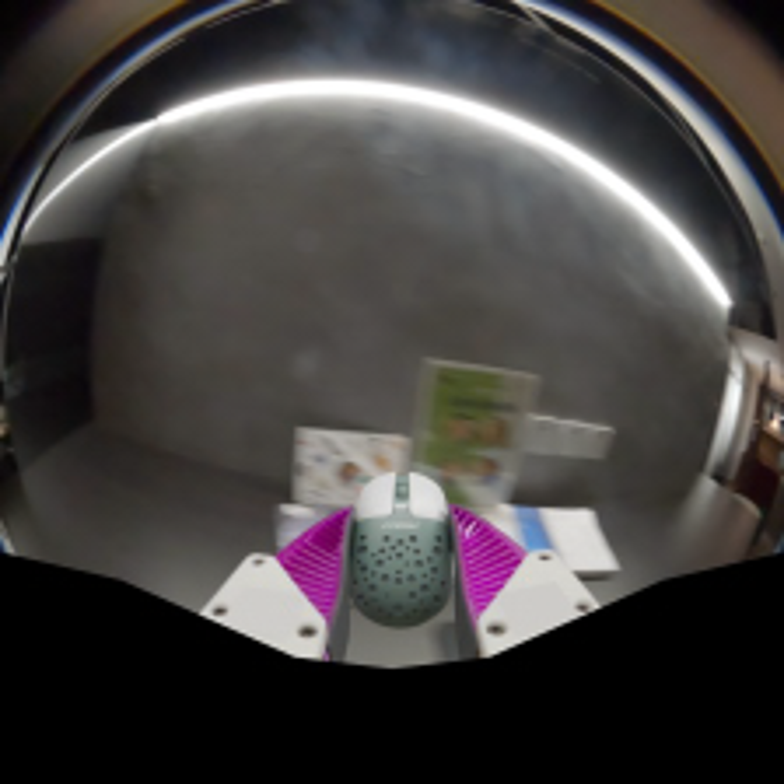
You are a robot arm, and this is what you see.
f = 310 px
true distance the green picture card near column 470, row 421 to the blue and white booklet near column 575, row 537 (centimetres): 36
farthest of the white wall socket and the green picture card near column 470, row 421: white wall socket
